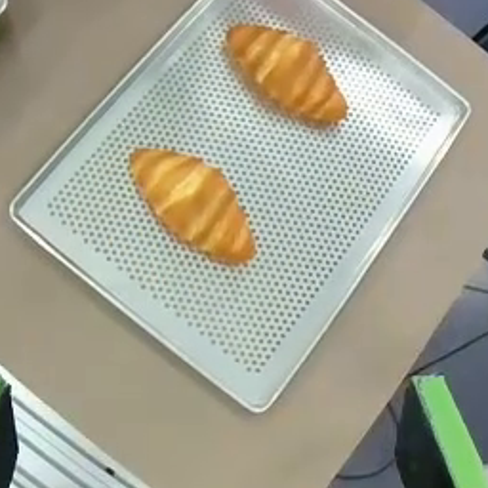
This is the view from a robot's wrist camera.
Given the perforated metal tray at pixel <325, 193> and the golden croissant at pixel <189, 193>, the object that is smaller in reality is the golden croissant.
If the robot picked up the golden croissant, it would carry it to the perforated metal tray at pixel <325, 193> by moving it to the right in the frame.
